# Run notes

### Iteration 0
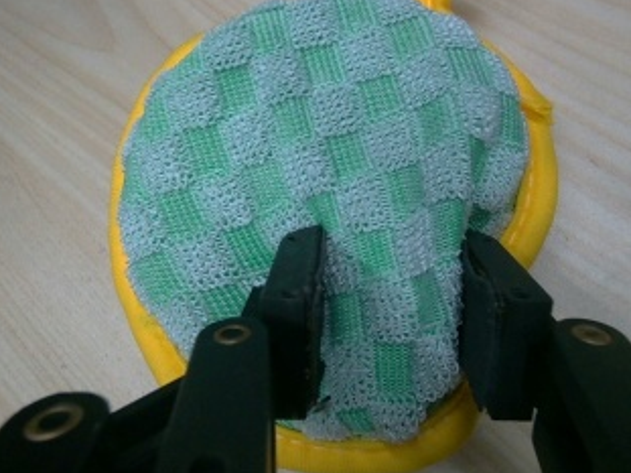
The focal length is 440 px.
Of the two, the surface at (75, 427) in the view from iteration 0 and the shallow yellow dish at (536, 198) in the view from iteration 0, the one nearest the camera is the surface at (75, 427) in the view from iteration 0.

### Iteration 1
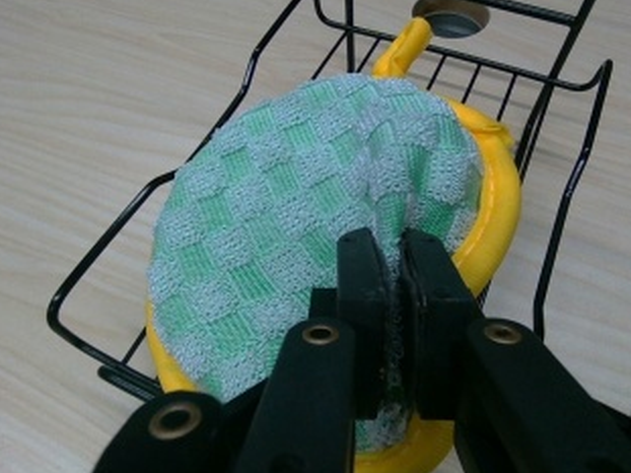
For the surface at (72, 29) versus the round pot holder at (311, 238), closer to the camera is the round pot holder at (311, 238).
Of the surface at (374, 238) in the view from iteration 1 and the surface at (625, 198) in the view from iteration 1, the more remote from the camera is the surface at (625, 198) in the view from iteration 1.
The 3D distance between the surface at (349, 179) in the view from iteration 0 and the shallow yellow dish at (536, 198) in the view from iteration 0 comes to 4.6 cm.

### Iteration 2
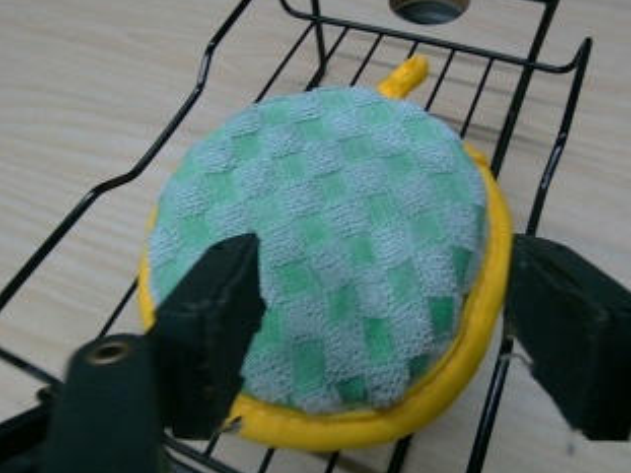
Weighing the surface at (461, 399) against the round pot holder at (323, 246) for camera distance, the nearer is the round pot holder at (323, 246).
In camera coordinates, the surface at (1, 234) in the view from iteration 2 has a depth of 22.6 cm.
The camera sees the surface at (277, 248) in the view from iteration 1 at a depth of 11.7 cm.
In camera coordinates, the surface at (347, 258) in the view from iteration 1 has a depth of 9.0 cm.
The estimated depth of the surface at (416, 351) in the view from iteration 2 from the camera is 12.1 cm.
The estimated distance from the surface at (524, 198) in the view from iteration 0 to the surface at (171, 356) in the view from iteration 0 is 8.7 cm.
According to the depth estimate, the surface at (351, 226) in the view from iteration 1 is 11.1 cm from the camera.
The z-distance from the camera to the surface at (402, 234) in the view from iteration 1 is 10.5 cm.
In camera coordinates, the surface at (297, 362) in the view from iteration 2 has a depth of 12.4 cm.
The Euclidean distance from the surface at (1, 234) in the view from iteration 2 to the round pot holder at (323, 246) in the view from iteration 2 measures 18.2 cm.
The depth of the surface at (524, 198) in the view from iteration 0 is 9.6 cm.
